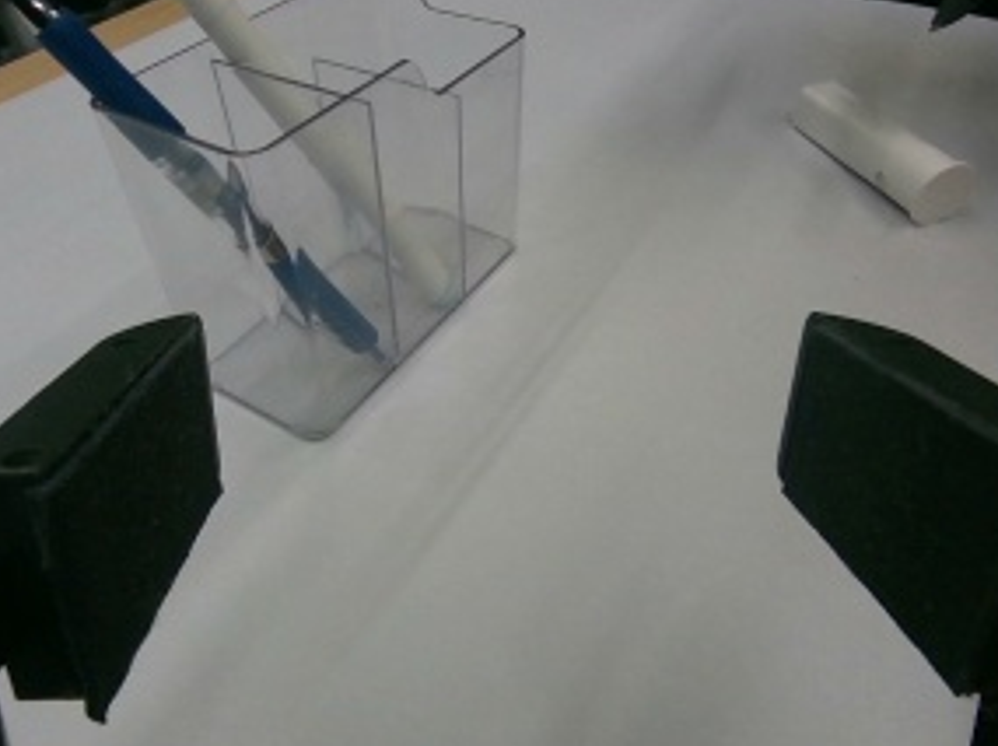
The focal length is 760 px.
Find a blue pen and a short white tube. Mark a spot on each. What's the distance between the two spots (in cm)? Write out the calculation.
Blue pen: pixel (204, 190), depth ~ 18.9 cm
Short white tube: pixel (884, 145), depth ~ 31.4 cm
Difference across the image ~ 24.9 cm
Depth difference = 31.4 - 18.9 = 12.5 cm
Total distance = sqrt(difference across the image**2 + depth difference**2) = sqrt(24.9**2 + 12.5**2) = 27.9 cm
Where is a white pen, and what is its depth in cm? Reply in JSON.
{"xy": [309, 131], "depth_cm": 18.1}
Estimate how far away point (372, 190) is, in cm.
21.2
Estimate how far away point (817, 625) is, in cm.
19.3
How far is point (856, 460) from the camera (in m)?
0.090
